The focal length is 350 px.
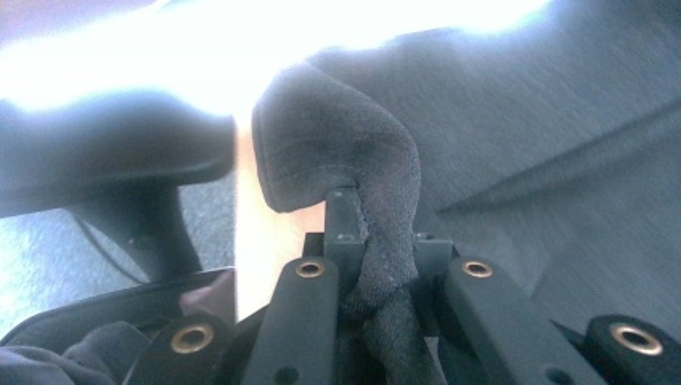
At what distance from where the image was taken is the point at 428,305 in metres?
0.08

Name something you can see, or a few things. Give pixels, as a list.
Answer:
- skirt (354, 161)
